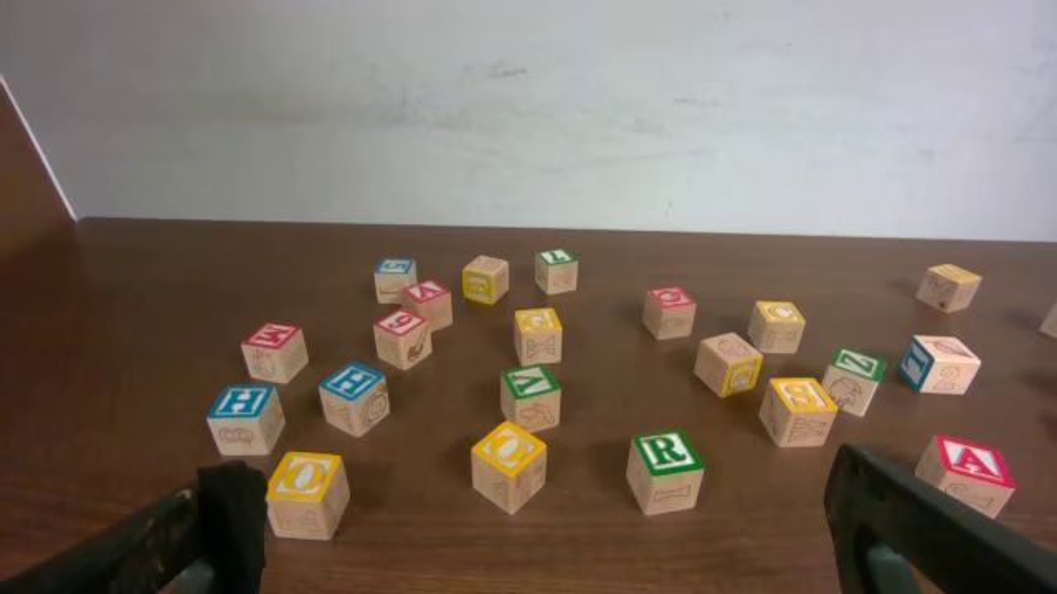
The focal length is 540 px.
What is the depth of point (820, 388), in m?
0.34
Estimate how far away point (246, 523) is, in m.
0.09
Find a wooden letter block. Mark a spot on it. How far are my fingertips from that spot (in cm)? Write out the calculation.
Where the fingertips would meet: pixel (522, 487), depth: about 9.5 cm
Wooden letter block: pixel (309, 484), depth: about 26.9 cm
Ahead = object depth - fingertip depth = 26.9 - 9.5 = 17.4 cm
Right of the fingertips: about -10.9 cm
Down from the fingertips: about 6.0 cm
Total distance = sqrt(ahead^2 + right^2 + down^2) = sqrt(17.4^2 + (-10.9)^2 + 6.0^2) = 21.4 cm
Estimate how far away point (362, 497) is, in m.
0.30
